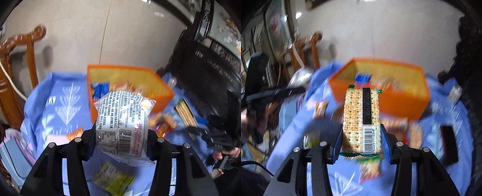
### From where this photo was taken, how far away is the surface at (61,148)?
6.4 cm

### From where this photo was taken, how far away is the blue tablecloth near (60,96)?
35.2 cm

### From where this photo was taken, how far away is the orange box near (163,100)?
33.7 cm

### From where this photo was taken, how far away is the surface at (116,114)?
8.9 cm

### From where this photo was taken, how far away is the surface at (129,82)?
50.5 cm

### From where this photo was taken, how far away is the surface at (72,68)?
45.0 cm

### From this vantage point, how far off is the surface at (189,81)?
51.7 cm

